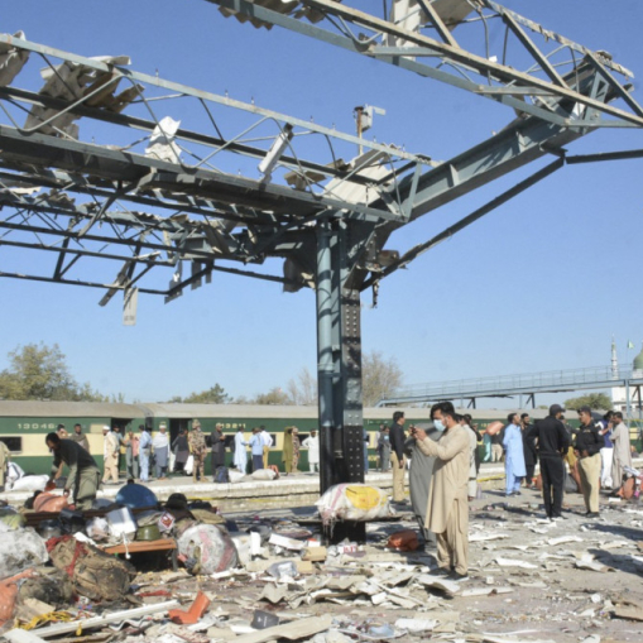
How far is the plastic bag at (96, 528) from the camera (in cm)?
930.5
